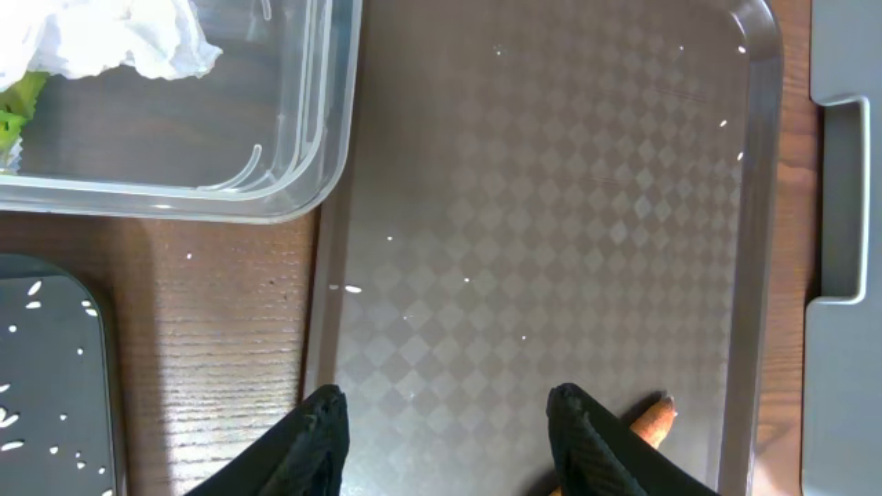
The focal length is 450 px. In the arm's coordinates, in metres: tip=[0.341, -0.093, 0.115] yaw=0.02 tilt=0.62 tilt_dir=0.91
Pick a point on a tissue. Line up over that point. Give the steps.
Tissue: at (72, 39)
Spot straight below the gripper: (334, 322)
Gap right in the image: about -0.086 m
Gap up in the image: about 0.094 m
Image right, in the arm's axes = (cos(yaw), sin(yaw)) = (cos(0.02), sin(0.02)) = (1.000, 0.020)
Image up, in the arm's axes = (-sin(yaw), cos(yaw)) = (-0.020, 1.000)
Move = gap right * image right + gap up * image up = -0.086 * (1.000, 0.020) + 0.094 * (-0.020, 1.000) = (-0.088, 0.092) m
Goal = tip + move = (0.341, -0.093) + (-0.088, 0.092) = (0.253, -0.001) m
Distance to move = sqrt((-0.088)^2 + 0.092^2) = 0.127 m
Lined up already (within 0.02 m)? 0.127 >= 0.02, so no
